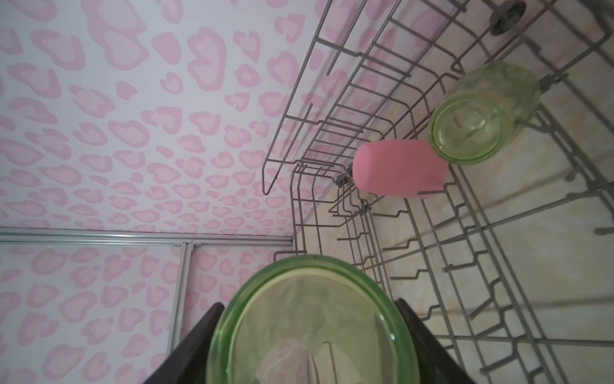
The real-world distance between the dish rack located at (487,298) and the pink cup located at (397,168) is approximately 195 mm.
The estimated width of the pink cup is 72 mm.
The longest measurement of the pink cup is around 122 mm.
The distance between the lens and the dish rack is 276 mm.
